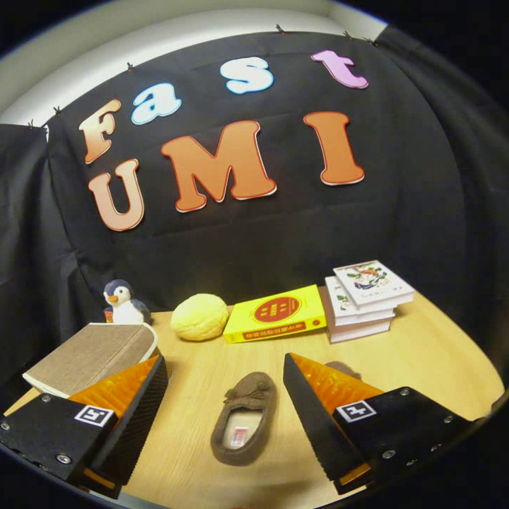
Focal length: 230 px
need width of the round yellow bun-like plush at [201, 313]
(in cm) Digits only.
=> 15.2
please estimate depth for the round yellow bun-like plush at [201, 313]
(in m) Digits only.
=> 0.600
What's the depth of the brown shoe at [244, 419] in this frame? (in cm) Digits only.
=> 30.7
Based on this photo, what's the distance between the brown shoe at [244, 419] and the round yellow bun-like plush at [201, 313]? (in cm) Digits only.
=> 34.4
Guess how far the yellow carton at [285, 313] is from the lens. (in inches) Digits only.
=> 22.2
